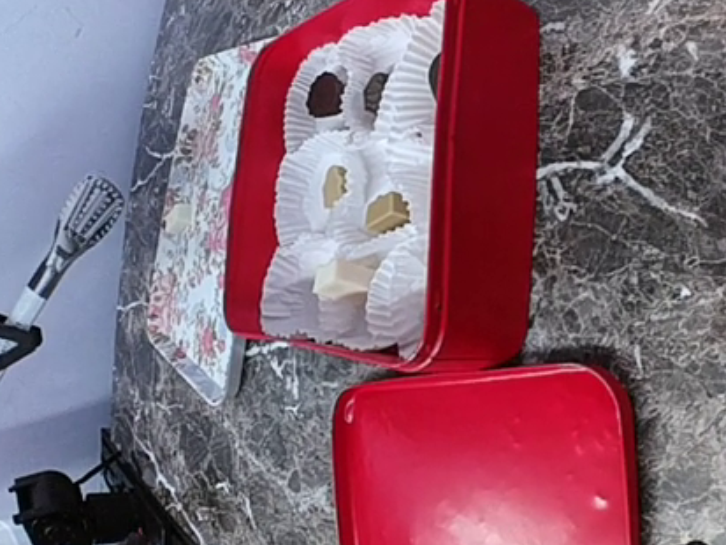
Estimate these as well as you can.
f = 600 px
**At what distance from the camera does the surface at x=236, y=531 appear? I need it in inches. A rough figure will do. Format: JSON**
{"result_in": 18}

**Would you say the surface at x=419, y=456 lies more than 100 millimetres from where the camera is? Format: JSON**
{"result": true}

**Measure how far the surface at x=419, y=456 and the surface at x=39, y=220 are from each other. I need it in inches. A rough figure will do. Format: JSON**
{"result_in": 27}

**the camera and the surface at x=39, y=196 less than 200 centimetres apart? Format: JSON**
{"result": true}

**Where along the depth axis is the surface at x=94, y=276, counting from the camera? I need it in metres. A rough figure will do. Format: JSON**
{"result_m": 0.80}

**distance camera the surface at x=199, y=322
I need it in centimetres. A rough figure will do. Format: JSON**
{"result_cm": 53}

